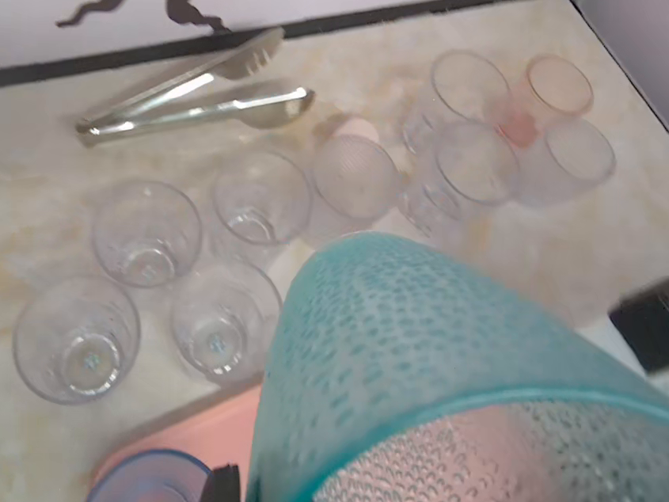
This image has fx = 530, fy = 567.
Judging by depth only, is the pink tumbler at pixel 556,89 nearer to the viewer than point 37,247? No.
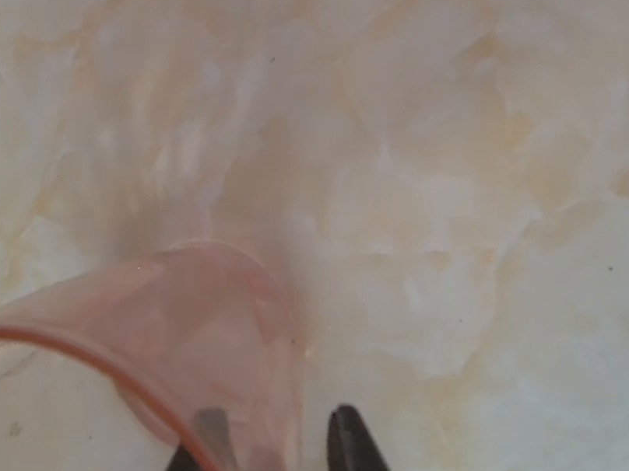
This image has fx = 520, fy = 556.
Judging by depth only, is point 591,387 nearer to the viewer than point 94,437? Yes.
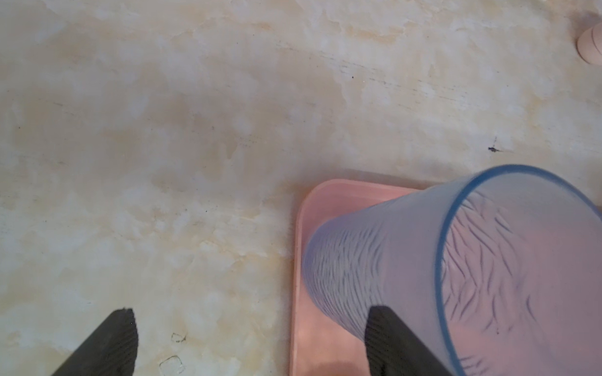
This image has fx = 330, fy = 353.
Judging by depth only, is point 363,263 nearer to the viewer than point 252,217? Yes.
